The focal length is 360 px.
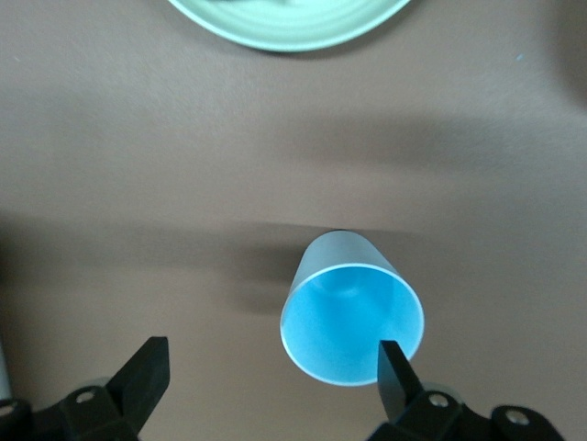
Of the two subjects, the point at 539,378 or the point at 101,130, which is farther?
the point at 539,378

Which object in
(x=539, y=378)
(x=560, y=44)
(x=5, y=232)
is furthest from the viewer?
(x=539, y=378)

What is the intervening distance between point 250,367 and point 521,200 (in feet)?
0.807

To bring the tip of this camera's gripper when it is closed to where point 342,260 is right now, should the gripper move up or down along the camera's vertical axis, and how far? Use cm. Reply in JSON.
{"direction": "up", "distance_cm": 4.3}

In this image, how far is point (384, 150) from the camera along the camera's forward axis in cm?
24.1

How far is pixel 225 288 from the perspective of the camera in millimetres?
278

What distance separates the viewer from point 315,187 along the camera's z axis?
25.1 centimetres

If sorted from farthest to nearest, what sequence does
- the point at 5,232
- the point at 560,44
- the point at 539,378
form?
the point at 539,378, the point at 5,232, the point at 560,44

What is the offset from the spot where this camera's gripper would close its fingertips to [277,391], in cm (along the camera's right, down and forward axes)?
(-0.6, 8.3, 14.4)

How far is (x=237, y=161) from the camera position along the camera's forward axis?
247 mm

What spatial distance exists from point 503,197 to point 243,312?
0.211 meters

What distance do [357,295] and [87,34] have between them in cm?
25.4

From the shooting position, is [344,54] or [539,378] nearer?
[344,54]

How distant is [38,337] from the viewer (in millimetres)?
299

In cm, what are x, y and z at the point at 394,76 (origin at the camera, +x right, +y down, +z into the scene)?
(6.3, -9.4, 22.7)

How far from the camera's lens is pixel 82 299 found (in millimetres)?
286

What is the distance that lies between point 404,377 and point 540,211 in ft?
0.651

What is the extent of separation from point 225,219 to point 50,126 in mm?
135

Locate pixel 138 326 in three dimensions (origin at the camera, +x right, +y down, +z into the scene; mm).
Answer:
(-130, 84, 292)

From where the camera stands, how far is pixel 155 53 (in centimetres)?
22.7

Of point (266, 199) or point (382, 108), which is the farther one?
point (266, 199)

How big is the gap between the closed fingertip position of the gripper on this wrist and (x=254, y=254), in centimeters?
11.3

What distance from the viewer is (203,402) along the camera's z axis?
31.5 cm

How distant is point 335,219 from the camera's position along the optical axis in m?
0.257

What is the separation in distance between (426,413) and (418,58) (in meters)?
0.205

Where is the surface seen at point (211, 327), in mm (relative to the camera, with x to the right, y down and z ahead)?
(-69, 84, 290)

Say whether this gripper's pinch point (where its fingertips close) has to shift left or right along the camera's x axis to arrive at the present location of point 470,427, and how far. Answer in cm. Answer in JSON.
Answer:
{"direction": "right", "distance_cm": 6.0}
